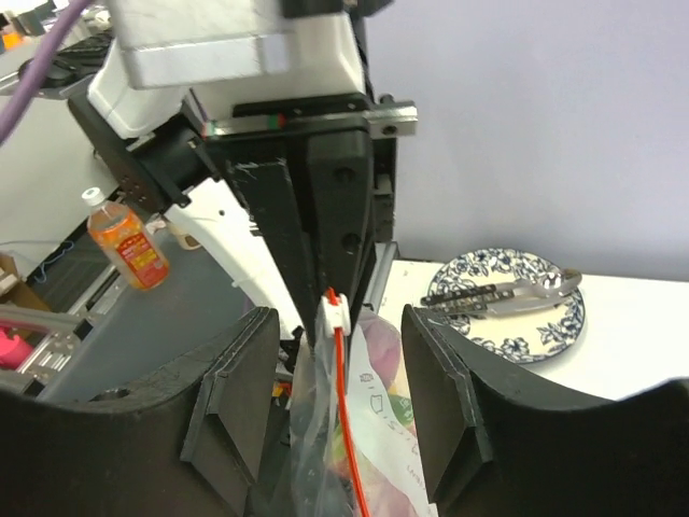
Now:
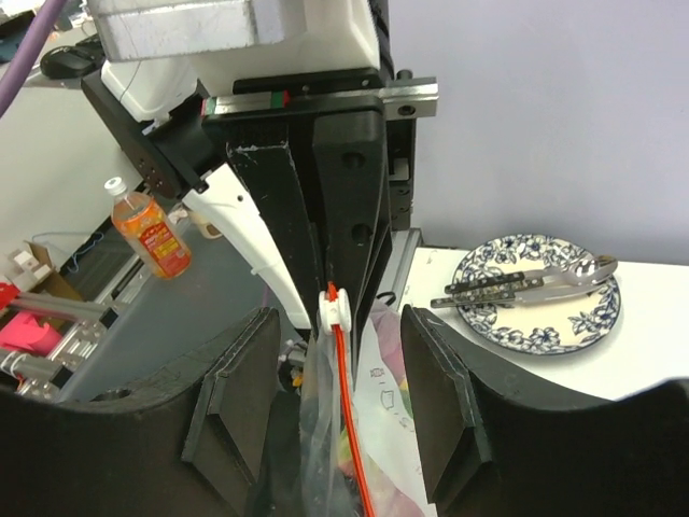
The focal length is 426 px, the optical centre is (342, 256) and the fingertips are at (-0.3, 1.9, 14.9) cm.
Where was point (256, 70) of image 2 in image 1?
[253, 96]
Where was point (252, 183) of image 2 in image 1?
[250, 197]
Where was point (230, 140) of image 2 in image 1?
[230, 158]
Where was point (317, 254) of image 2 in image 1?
[309, 263]
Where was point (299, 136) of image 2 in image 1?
[294, 153]
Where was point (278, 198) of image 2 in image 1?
[273, 211]
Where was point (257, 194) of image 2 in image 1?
[255, 207]
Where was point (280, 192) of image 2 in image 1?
[276, 205]
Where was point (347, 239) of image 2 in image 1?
[338, 248]
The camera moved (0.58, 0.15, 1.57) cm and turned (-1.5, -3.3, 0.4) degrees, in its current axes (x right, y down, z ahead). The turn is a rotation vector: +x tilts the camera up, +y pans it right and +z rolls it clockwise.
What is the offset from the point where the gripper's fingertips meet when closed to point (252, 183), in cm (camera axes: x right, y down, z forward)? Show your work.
Same point in image 1: (250, 197)
Lens distortion: small
With the camera's turn undone = (250, 197) rotated by (1.5, 3.3, -0.4) degrees = (275, 187)
Shift in x = 275 − 252 = 23 px
Pixels from centre = 275 − 342 = -67 px
Depth = (focal length × move right − pixels from centre × move ahead) ÷ shift = (426 × 0.58 − (-67) × 1.57) ÷ 23 = (247.08 − (-105.19)) ÷ 23 = 352.27 ÷ 23 = 15.3 cm
Right of the camera = (x − centre x) × depth ÷ focal length = (252 − 342) × 15.3 ÷ 426 = -3.2 cm
Down from the camera = (y − centre y) × depth ÷ focal length = (183 − 256) × 15.3 ÷ 426 = -2.6 cm
Offset = (right, down, depth) − fingertips = (-3.2, -2.6, 15.3) − (-0.3, 1.9, 14.9) = (-2.9, -4.5, 0.4) cm
Between the fingers? no
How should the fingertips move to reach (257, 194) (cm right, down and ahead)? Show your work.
Same point in image 1: (255, 207)
Lens distortion: small
With the camera's turn undone = (255, 207) rotated by (1.5, 3.3, -0.4) degrees = (280, 197)
Shift in x = 280 − 257 = 23 px
Pixels from centre = 280 − 342 = -62 px
Depth = (focal length × move right − pixels from centre × move ahead) ÷ shift = (426 × 0.58 − (-62) × 1.57) ÷ 23 = (247.08 − (-97.34)) ÷ 23 = 344.42 ÷ 23 = 15.0 cm
Right of the camera = (x − centre x) × depth ÷ focal length = (257 − 342) × 15.0 ÷ 426 = -3.0 cm
Down from the camera = (y − centre y) × depth ÷ focal length = (194 − 256) × 15.0 ÷ 426 = -2.2 cm
Offset = (right, down, depth) − fingertips = (-3.0, -2.2, 15.0) − (-0.3, 1.9, 14.9) = (-2.7, -4.1, 0.1) cm
Between the fingers? no
